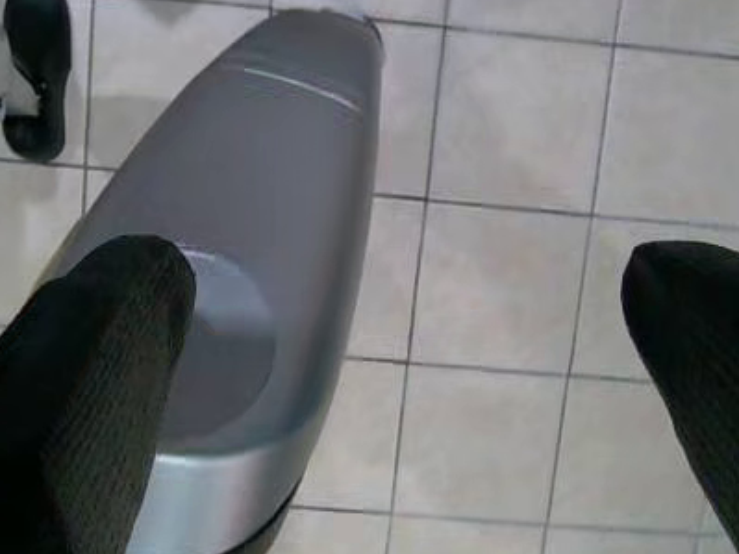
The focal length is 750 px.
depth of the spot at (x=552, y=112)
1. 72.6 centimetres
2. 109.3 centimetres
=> 1.
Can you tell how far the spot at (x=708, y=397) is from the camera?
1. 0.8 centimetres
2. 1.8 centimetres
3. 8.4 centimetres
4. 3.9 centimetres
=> 3.
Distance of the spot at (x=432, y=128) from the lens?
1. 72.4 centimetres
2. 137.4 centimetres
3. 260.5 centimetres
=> 1.
